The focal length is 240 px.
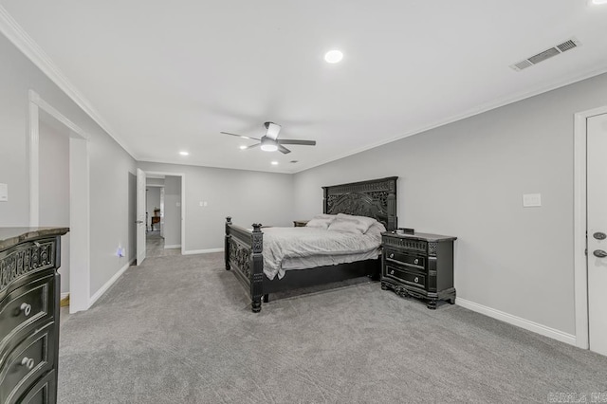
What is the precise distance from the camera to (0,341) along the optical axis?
0.82 m

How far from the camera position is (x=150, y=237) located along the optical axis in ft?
30.9

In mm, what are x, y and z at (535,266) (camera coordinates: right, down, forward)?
(2348, 648, 2422)

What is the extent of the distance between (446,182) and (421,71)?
169 centimetres

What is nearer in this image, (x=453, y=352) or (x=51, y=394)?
(x=51, y=394)

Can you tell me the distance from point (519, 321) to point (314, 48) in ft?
10.9

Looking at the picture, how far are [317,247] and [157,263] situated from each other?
3912 mm

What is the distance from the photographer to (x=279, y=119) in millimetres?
3219

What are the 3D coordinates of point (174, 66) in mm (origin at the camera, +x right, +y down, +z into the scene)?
(-1106, -1155, 2043)

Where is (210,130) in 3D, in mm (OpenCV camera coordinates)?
(-1436, -1101, 3676)

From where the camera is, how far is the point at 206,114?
10.0ft

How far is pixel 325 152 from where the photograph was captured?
5105 mm

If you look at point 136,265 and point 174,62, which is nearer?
point 174,62

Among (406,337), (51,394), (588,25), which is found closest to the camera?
(51,394)

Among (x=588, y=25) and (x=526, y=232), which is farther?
(x=526, y=232)

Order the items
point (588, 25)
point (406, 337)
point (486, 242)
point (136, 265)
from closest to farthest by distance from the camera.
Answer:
point (588, 25) < point (406, 337) < point (486, 242) < point (136, 265)

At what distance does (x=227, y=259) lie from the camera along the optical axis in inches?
182

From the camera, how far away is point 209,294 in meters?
3.35

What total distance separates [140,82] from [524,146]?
12.9 feet

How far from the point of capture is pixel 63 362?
1.87 meters

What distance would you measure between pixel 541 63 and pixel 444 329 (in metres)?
2.56

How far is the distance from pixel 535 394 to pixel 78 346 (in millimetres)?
3554

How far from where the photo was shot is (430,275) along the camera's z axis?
9.61 feet
